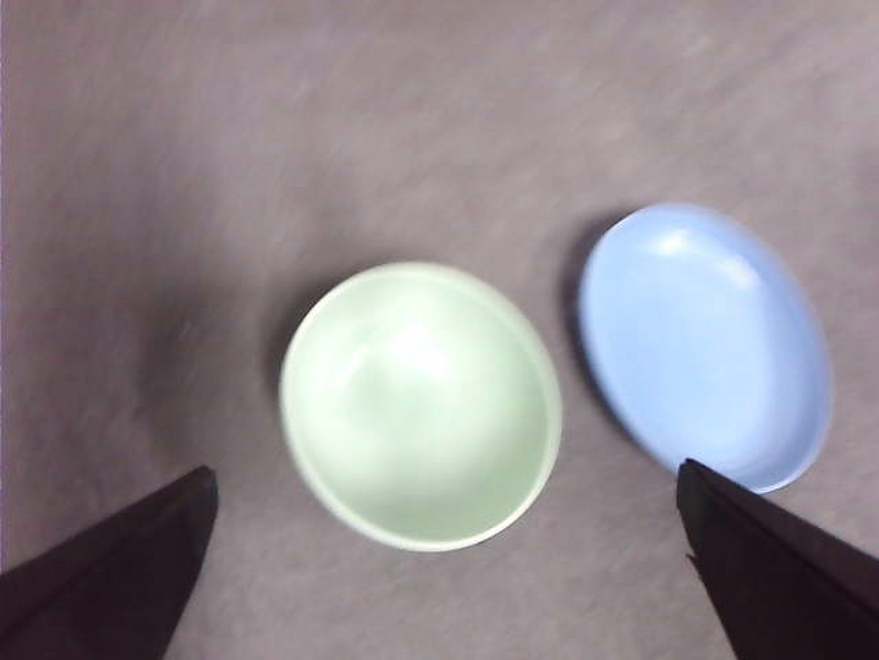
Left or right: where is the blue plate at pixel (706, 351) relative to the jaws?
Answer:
right
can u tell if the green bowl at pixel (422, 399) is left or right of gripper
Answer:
left
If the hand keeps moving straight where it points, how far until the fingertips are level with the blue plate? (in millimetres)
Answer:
298
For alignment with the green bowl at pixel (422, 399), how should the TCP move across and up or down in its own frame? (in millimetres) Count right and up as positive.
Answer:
(-16, -85)
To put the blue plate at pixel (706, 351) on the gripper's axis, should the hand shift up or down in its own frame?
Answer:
down
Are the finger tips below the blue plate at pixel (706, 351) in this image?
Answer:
yes
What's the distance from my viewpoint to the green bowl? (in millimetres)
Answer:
343
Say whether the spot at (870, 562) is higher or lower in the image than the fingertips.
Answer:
lower
